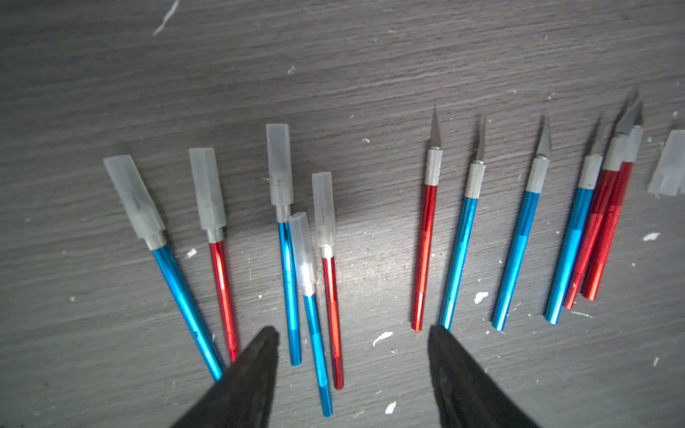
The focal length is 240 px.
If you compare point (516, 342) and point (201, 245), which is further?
point (516, 342)

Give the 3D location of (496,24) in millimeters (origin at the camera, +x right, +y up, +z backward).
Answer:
(82, 95, -132)

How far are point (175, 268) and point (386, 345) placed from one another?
0.14 meters

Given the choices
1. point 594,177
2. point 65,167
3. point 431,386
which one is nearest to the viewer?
point 65,167

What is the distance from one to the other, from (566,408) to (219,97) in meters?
0.34

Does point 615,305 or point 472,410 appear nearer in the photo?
point 472,410

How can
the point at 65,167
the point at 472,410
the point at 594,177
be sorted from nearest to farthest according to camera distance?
the point at 472,410, the point at 65,167, the point at 594,177

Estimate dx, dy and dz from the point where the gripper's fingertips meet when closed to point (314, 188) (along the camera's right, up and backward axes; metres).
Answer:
(-0.019, 0.060, -0.042)

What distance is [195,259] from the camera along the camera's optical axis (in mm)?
141

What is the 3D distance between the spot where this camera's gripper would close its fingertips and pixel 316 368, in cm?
8.7

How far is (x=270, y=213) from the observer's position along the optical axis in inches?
5.53

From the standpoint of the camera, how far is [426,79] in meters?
0.13

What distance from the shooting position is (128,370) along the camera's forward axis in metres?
0.15

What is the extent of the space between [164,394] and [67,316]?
0.238 feet

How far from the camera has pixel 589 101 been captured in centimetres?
14.8

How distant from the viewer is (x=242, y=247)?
0.14 m

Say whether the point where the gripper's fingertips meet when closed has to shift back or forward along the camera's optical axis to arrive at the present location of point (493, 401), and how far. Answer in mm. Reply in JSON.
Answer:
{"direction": "back", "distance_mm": 35}

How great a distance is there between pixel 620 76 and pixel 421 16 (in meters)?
0.13

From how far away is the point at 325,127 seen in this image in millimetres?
134

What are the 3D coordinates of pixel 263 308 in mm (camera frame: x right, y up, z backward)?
(-54, -61, -153)

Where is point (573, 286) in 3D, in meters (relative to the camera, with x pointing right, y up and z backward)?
(0.160, -0.054, -0.170)

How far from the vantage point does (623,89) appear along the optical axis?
0.15 m

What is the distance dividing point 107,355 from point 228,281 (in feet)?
0.29

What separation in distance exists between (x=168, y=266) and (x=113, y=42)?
4.20 inches

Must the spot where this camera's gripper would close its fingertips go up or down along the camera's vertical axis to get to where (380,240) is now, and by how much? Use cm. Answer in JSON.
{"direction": "up", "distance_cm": 3.0}

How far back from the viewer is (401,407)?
0.598ft

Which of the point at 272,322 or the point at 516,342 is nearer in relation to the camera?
the point at 272,322
